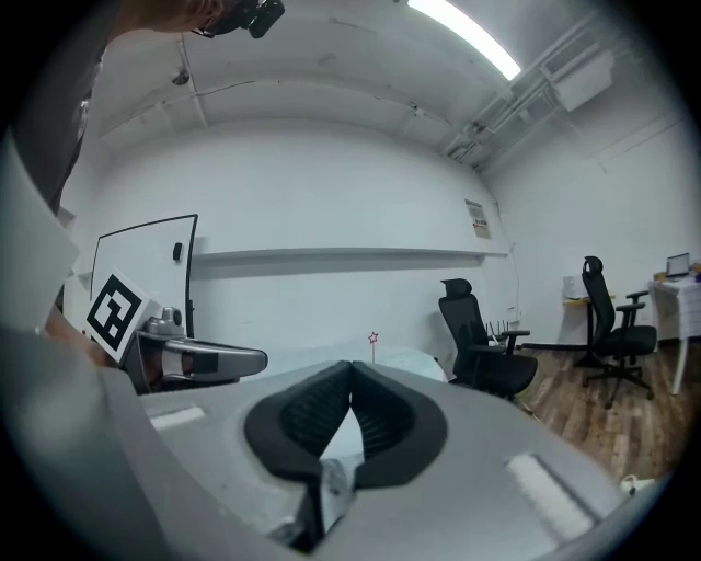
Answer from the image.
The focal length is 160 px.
farthest of point x=346, y=180 and point x=435, y=370 = Point x=346, y=180.
point x=489, y=186 depth (from camera) = 6.8 feet.
nearest pick (point x=463, y=256, point x=436, y=230) = Point x=436, y=230.
depth at point x=414, y=295 = 5.0 feet.
distance camera to point x=223, y=306 = 3.5 feet.
